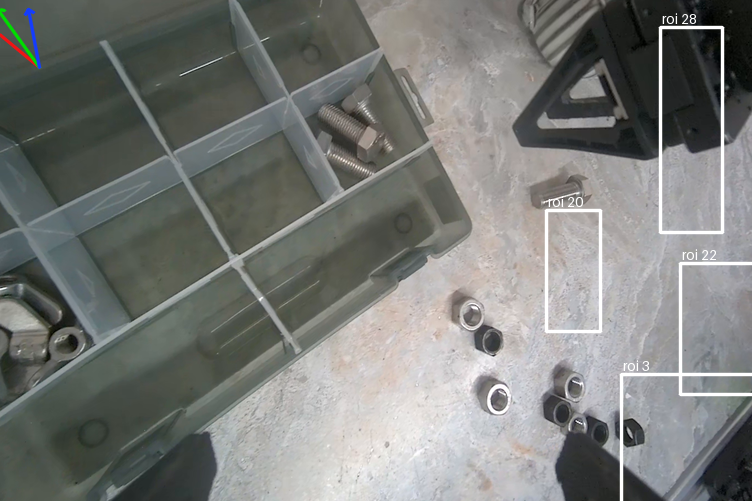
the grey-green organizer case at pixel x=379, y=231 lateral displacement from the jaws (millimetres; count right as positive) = -4
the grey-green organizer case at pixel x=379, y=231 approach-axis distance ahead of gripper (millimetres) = 202
